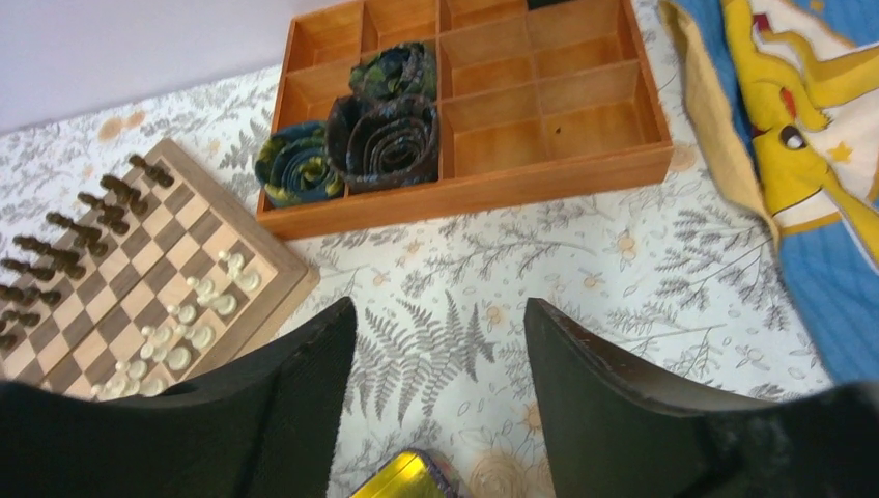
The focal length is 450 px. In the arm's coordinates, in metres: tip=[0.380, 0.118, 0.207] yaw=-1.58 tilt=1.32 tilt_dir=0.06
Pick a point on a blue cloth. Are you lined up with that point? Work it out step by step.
Blue cloth: pixel (831, 279)
Where the gripper would land if lowered vertically: (520, 392)
Offset right in the picture ≈ 0.208 m
Offset up in the picture ≈ 0.060 m
Picture right, in the arm's axes = (cos(yaw), sin(yaw)) = (cos(-1.58), sin(-1.58)) = (-0.009, -1.000)
Picture up, in the arm's axes = (-sin(yaw), cos(yaw)) = (1.000, -0.009)
Move = offset right × picture right + offset up × picture up = 0.208 × (-0.009, -1.000) + 0.060 × (1.000, -0.009) = (0.058, -0.209) m
Goal = tip + move = (0.380, 0.118) + (0.058, -0.209) = (0.438, -0.091) m
Distance to move = √(0.058² + (-0.209)²) = 0.217 m
Lined up (within 0.02 m)? 0.217 ≥ 0.02, so no
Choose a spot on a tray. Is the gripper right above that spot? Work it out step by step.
Tray: pixel (554, 132)
Where the gripper would land if lowered vertically: (520, 392)
Offset right in the picture ≈ 0.048 m
Offset up in the picture ≈ 0.220 m
Picture right, in the arm's axes = (cos(yaw), sin(yaw)) = (cos(-1.58), sin(-1.58)) = (-0.009, -1.000)
Picture up, in the arm's axes = (-sin(yaw), cos(yaw)) = (1.000, -0.009)
Move = offset right × picture right + offset up × picture up = 0.048 × (-0.009, -1.000) + 0.220 × (1.000, -0.009) = (0.220, -0.050) m
Goal = tip + move = (0.380, 0.118) + (0.220, -0.050) = (0.600, 0.068) m
Distance to move = √(0.220² + (-0.050)²) = 0.226 m
Lined up (within 0.02 m)? 0.226 ≥ 0.02, so no
